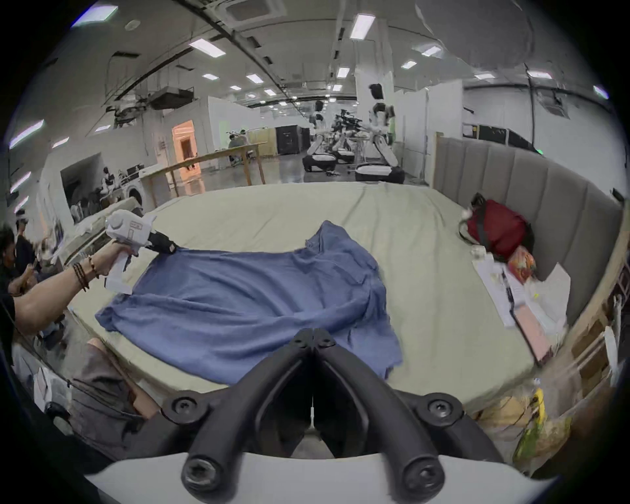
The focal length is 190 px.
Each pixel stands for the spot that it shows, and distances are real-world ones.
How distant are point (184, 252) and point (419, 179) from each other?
3.624 meters

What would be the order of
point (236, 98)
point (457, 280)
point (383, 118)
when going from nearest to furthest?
point (457, 280)
point (383, 118)
point (236, 98)

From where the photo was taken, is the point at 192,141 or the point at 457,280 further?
the point at 192,141

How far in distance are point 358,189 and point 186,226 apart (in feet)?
2.804

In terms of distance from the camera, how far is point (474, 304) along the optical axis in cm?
28.1

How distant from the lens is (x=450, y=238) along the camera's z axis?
49.1cm

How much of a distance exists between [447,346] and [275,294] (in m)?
0.318

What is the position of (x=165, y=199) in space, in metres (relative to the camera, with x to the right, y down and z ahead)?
(-2.393, -0.851, 2.261)

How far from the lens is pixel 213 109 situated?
15.876ft

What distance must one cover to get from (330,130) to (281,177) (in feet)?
4.621

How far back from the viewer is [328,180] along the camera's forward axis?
10.022ft

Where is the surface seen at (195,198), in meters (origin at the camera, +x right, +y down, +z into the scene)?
(-0.830, -0.373, 1.081)

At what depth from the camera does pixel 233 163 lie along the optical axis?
607.0 centimetres

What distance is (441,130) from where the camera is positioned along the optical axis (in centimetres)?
194.4

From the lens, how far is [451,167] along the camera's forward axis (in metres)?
0.754

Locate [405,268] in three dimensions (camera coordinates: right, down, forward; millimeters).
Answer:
(207, 37, 394)

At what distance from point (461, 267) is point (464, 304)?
0.433 feet

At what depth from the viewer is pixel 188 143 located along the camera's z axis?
5.643 m

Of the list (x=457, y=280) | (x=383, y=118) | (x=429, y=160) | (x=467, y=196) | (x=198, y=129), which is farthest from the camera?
(x=198, y=129)

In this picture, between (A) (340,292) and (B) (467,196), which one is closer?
(A) (340,292)

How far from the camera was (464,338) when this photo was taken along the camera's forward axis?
230mm

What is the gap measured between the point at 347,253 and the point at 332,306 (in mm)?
167

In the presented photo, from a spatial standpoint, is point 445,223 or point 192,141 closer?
point 445,223
